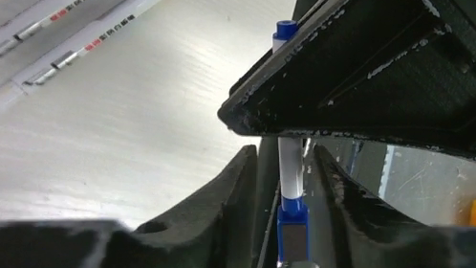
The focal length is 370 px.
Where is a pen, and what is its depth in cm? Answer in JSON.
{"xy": [79, 44], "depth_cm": 17.4}
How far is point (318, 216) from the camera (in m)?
0.111
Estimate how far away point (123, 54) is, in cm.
19.6
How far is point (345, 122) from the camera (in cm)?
12.5
